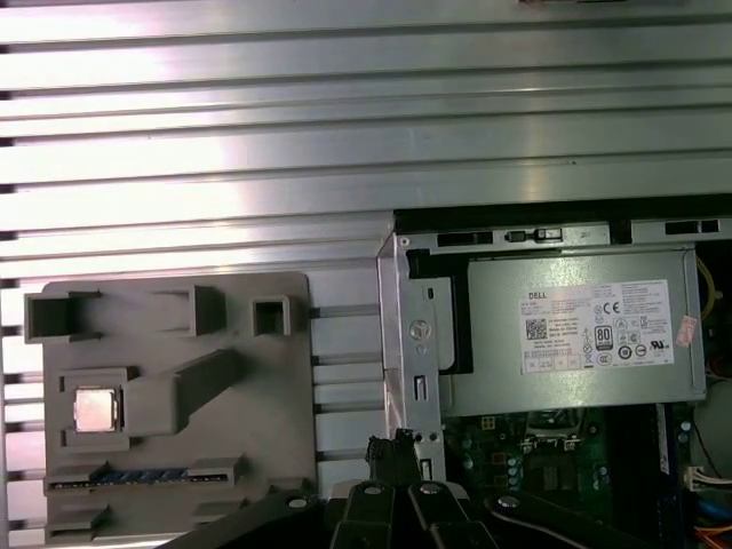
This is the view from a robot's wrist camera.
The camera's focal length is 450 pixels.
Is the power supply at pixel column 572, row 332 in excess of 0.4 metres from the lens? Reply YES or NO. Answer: NO
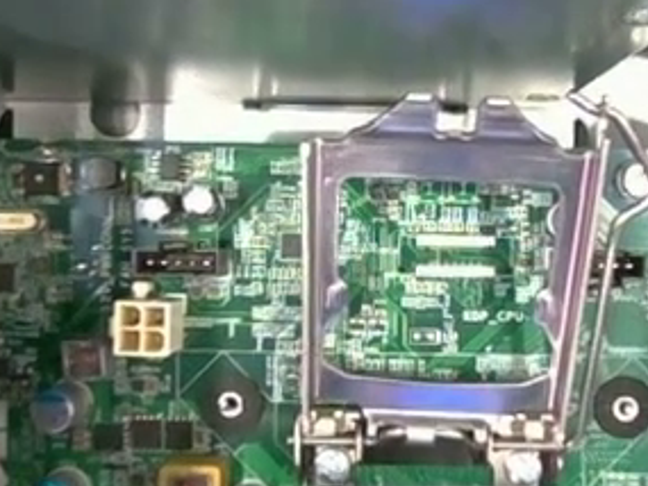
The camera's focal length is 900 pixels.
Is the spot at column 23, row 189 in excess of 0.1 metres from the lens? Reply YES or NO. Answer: YES
